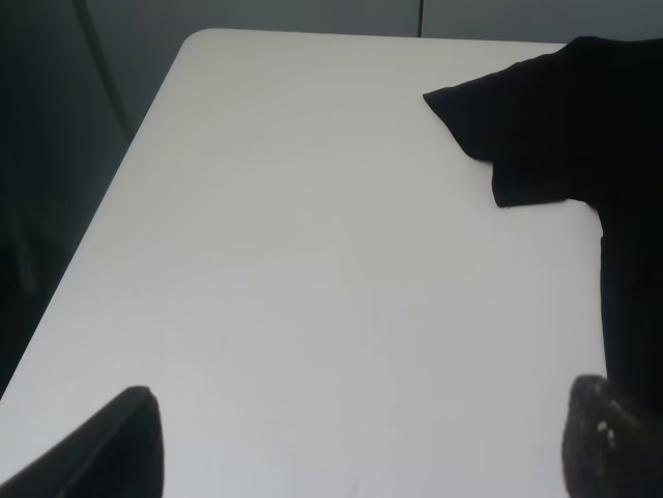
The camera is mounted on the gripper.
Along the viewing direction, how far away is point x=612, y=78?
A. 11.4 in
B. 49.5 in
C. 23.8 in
C

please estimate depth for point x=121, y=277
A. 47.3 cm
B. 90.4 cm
A

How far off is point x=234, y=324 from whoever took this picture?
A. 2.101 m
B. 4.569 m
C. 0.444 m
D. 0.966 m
C

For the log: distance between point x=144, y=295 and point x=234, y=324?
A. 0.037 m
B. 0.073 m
B

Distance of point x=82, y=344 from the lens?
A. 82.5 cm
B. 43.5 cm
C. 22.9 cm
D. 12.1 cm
B

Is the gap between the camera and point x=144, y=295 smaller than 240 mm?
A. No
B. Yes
A

